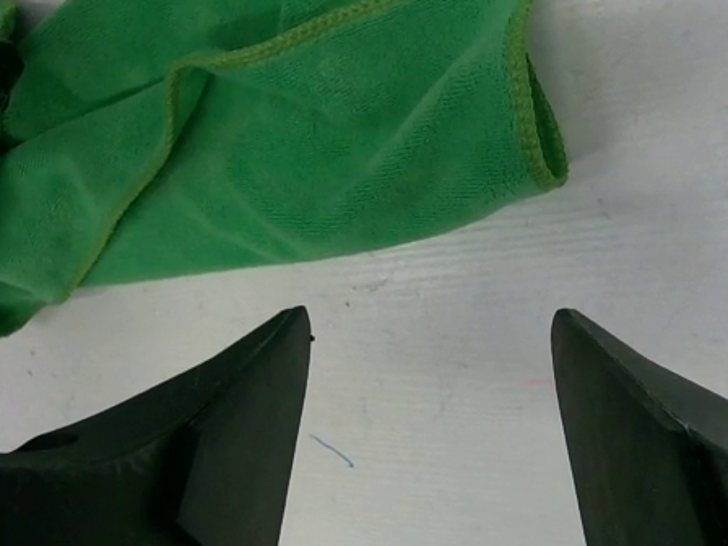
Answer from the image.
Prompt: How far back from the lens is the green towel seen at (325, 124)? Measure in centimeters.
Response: approximately 21.4 centimeters

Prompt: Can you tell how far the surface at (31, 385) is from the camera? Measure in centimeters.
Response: approximately 37.9 centimeters

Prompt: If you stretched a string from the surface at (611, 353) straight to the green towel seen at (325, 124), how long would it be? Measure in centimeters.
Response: approximately 13.6 centimeters

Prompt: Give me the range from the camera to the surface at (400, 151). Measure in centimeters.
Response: approximately 19.9 centimeters

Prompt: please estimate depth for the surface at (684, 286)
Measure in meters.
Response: approximately 0.200 meters

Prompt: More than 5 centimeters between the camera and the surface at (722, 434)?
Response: yes

